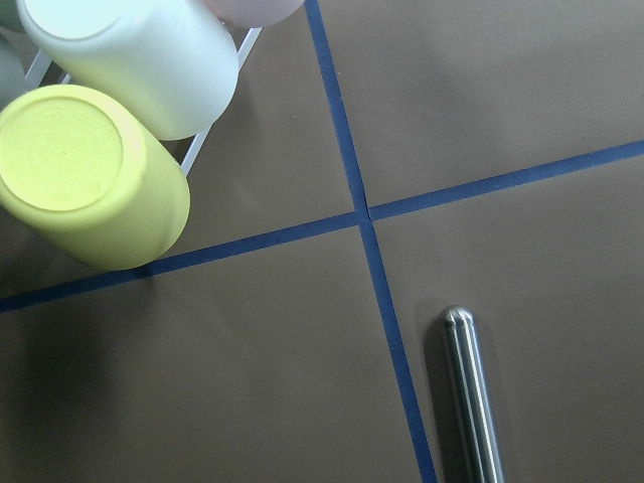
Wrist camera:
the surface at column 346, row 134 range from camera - 325 mm
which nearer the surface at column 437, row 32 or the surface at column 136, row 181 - The surface at column 136, row 181
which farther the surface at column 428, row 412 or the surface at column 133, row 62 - The surface at column 428, row 412
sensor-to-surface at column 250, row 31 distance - 319 mm
